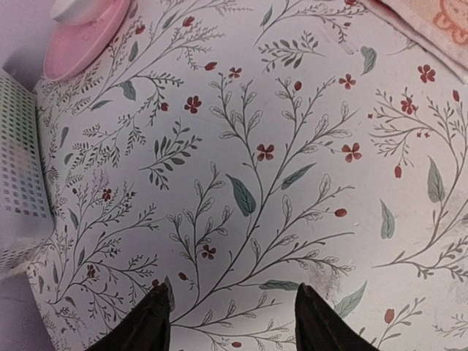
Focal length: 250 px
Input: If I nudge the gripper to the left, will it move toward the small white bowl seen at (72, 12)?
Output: Yep
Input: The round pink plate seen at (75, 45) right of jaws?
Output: Nope
